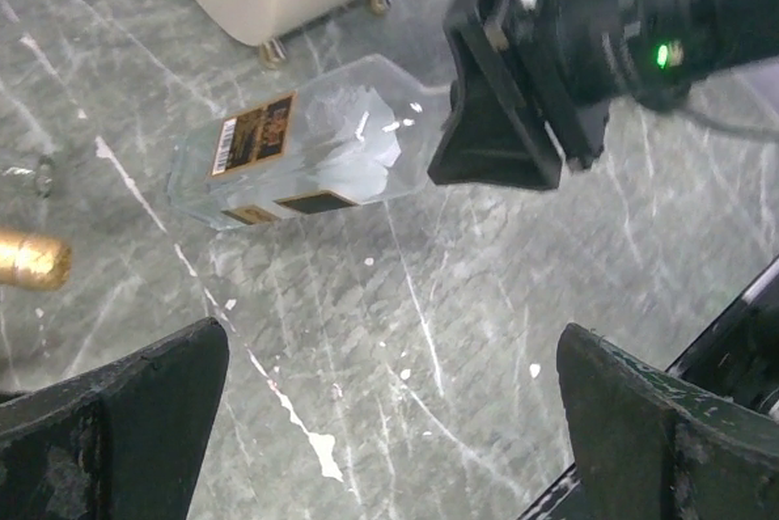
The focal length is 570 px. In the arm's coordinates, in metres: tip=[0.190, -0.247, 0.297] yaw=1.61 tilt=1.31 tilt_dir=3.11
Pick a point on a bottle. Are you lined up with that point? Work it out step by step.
Bottle: pixel (327, 149)
Where the gripper would land if it went straight down: (307, 444)
Gap right in the picture ≈ -0.013 m (measured parallel to the ground, though from here the point appears right of the landing spot)
Gap up in the picture ≈ 0.140 m
Picture right, in the arm's axes = (cos(yaw), sin(yaw)) = (cos(1.61), sin(1.61)) = (-0.039, 0.999)
Picture up, in the arm's axes = (-sin(yaw), cos(yaw)) = (-0.999, -0.039)
Move = gap right × picture right + gap up × picture up = -0.013 × (-0.039, 0.999) + 0.140 × (-0.999, -0.039) = (-0.139, -0.018) m
Goal = tip + move = (0.190, -0.247) + (-0.139, -0.018) = (0.051, -0.265) m
Length of the move = √((-0.139)² + (-0.018)²) = 0.140 m
Lined up (within 0.02 m)? 0.140 ≥ 0.02, so no
